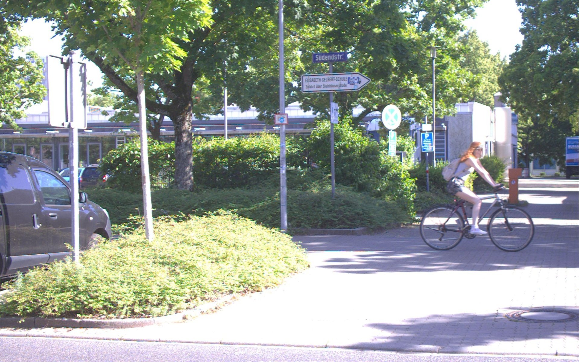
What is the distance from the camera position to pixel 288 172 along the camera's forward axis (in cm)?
2302

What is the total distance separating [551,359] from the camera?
880 centimetres

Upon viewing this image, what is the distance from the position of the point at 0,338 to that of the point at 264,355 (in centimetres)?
290

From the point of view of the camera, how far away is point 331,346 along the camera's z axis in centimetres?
940

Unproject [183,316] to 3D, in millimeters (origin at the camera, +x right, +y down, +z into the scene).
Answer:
(-1082, 1429, 10712)

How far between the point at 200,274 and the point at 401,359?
3226mm

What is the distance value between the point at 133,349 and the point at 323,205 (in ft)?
34.2

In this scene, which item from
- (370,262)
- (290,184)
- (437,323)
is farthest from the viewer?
(290,184)

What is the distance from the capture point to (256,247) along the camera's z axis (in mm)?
13258

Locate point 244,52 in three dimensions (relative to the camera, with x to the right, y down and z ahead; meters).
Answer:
(-0.86, -2.47, 20.55)

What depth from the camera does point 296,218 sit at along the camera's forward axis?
19.4 metres

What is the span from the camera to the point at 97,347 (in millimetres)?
9490

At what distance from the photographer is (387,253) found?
16324mm

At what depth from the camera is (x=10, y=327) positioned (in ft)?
34.5

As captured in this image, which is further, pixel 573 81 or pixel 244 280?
pixel 573 81

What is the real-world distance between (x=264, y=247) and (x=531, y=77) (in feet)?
129

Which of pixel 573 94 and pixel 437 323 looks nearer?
pixel 437 323

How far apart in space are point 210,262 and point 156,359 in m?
2.75

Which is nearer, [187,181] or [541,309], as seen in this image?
[541,309]

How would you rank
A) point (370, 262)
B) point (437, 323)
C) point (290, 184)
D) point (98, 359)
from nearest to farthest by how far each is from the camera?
point (98, 359) → point (437, 323) → point (370, 262) → point (290, 184)

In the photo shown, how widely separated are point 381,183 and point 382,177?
58 centimetres

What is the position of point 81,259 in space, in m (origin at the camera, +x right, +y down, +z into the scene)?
(-2.27, 0.90, 11.36)

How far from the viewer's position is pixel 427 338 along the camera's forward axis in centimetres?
969
